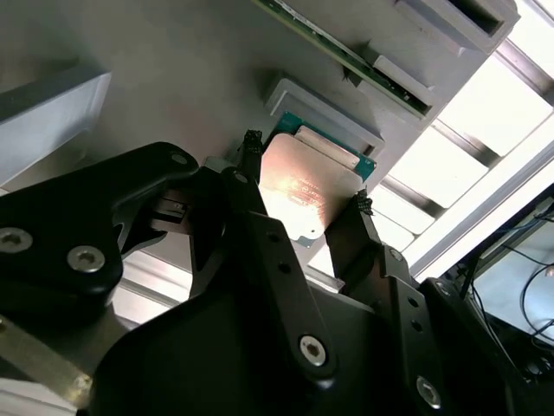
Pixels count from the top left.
Q1. The spot at pixel (406, 312) nearer to the lens than the small flat square cpu near (307, 185)? Reply YES or NO.
A1. YES

Q2. Can you see whether the spot at pixel (153, 280) or the spot at pixel (314, 331) is farther from the camera?
A2. spot at pixel (153, 280)

Q3. Checking: how far is the spot at pixel (207, 196) from my camera right now in mm?
A3. 105

Q4. Of the spot at pixel (467, 156) and the spot at pixel (532, 17), which one is farther from the camera?
A4. spot at pixel (467, 156)

